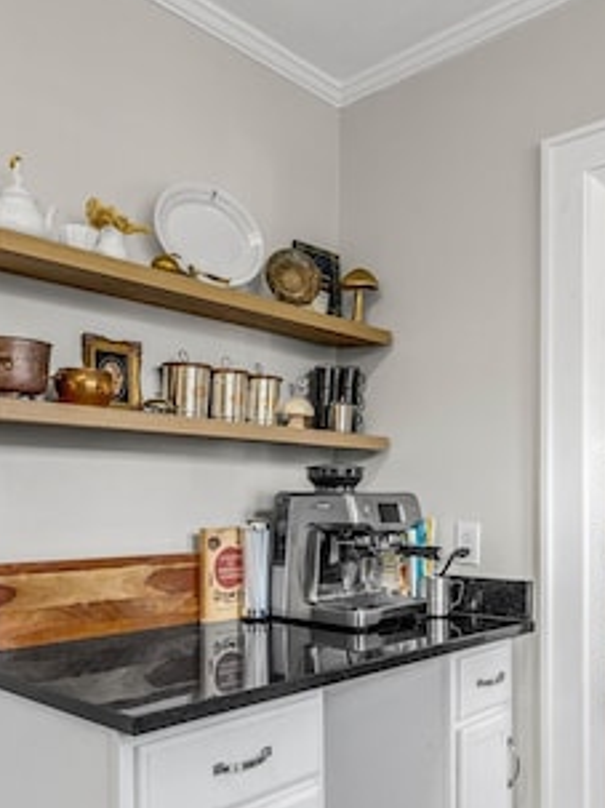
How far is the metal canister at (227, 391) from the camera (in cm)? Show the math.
Edge pixels: (228, 366), (228, 422)
Physical size ~ 14.3 cm
Apparent size = 422 - 366 = 56 px
Focal length ~ 810 px
Depth = focal length * physical size / apparent size = 810 * 14.3 / 56 = 206.8 cm
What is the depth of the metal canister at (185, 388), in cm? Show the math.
Edge pixels: (185, 358), (185, 417)
Physical size ~ 14.6 cm
Apparent size = 417 - 358 = 59 px
Depth = focal length * physical size / apparent size = 810 * 14.6 / 59 = 200.4 cm
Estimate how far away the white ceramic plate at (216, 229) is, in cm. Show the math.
Edge pixels: (154, 236), (264, 236)
Physical size ~ 28.8 cm
Apparent size = 264 - 154 = 110 px
Depth = focal length * physical size / apparent size = 810 * 28.8 / 110 = 212.1 cm
